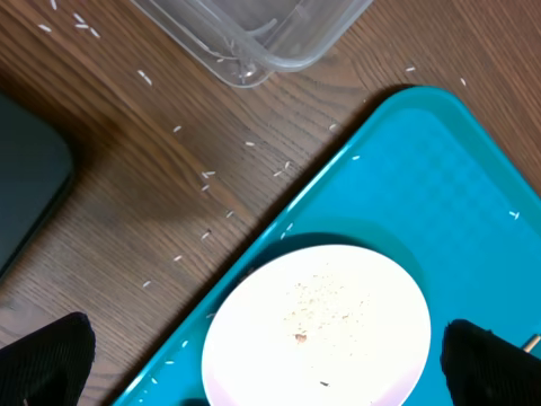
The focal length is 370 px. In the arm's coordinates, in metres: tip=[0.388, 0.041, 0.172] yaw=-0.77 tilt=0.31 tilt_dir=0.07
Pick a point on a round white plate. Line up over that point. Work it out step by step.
Round white plate: pixel (319, 337)
Where the gripper would land: (216, 196)
Gap right in the image ≈ 0.080 m
Gap up in the image ≈ -0.119 m
Image right, in the arm's axes = (cos(yaw), sin(yaw)) = (cos(-0.77), sin(-0.77)) = (0.718, -0.696)
Image up, in the arm's axes = (-sin(yaw), cos(yaw)) = (0.696, 0.718)
Move = gap right × image right + gap up × image up = 0.080 × (0.718, -0.696) + (-0.119) × (0.696, 0.718) = (-0.025, -0.141) m
Goal = tip + move = (0.388, 0.041) + (-0.025, -0.141) = (0.363, -0.100) m
Distance to move = √((-0.025)² + (-0.141)²) = 0.143 m
Lined up before the move (within 0.02 m)? 0.143 ≥ 0.02, so no
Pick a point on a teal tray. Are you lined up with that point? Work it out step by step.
Teal tray: pixel (419, 195)
Where the gripper would land: (216, 196)
Gap right in the image ≈ 0.161 m
Gap up in the image ≈ -0.004 m
Image right, in the arm's axes = (cos(yaw), sin(yaw)) = (cos(-0.77), sin(-0.77)) = (0.718, -0.696)
Image up, in the arm's axes = (-sin(yaw), cos(yaw)) = (0.696, 0.718)
Move = gap right × image right + gap up × image up = 0.161 × (0.718, -0.696) + (-0.004) × (0.696, 0.718) = (0.113, -0.115) m
Goal = tip + move = (0.388, 0.041) + (0.113, -0.115) = (0.501, -0.074) m
Distance to move = √(0.113² + (-0.115)²) = 0.161 m
Lined up (within 0.02 m)? 0.161 ≥ 0.02, so no
